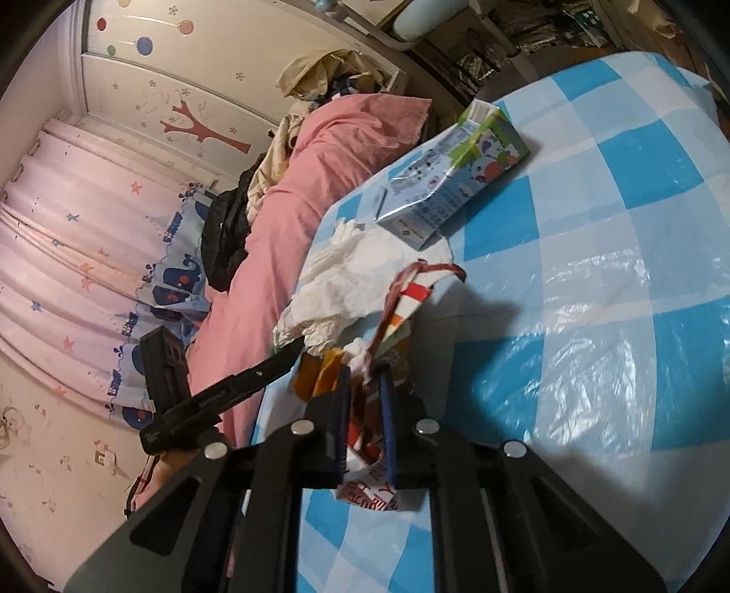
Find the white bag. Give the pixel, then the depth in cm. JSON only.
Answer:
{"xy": [338, 283], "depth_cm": 25.2}

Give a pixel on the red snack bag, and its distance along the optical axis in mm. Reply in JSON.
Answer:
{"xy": [370, 456], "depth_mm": 122}

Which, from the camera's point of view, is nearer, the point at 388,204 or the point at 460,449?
the point at 460,449

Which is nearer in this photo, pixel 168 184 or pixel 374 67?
pixel 374 67

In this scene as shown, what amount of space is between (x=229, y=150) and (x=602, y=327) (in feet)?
6.190

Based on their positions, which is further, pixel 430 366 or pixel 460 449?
pixel 430 366

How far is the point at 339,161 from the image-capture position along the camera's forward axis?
529 mm

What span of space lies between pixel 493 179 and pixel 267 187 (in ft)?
2.868

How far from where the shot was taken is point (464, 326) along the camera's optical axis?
0.163 metres

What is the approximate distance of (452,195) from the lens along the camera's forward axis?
0.607 ft

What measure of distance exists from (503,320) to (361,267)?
15.9 centimetres

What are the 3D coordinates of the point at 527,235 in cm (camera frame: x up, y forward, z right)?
(4.2, 14.5, 9.8)

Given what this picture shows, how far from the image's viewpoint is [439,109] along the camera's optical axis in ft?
3.061

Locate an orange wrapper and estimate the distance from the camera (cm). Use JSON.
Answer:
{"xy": [324, 376], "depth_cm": 19.6}

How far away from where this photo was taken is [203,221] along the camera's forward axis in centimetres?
144.9

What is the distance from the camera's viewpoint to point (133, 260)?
1.155 meters

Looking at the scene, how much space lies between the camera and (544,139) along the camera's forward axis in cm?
14.8

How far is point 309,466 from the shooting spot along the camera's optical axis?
0.067 metres

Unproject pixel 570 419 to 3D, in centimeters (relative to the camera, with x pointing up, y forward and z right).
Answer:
(-5.0, 9.0, 8.9)

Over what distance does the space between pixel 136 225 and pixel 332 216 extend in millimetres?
1507
